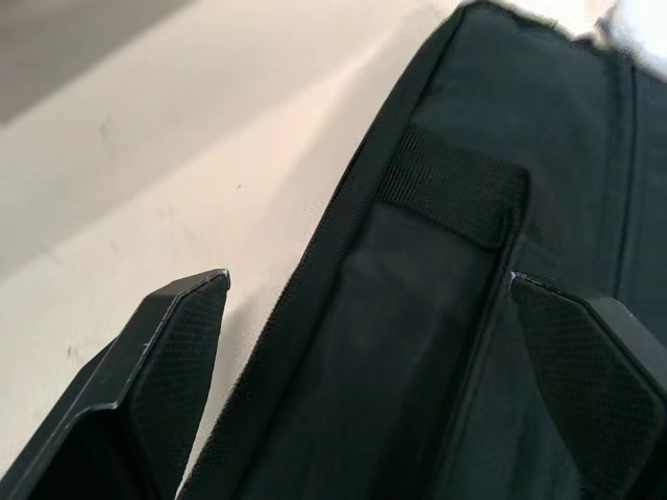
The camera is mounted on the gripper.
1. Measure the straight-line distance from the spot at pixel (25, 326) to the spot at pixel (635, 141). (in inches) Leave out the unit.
9.0
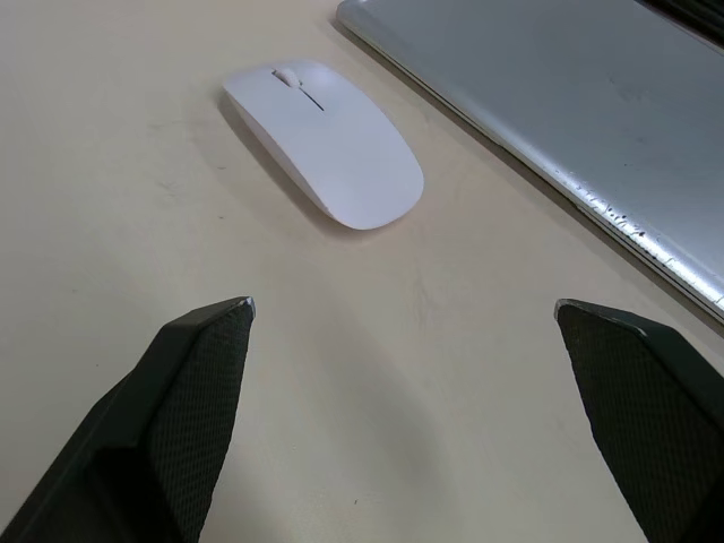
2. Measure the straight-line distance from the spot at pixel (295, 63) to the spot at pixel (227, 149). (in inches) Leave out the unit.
2.4
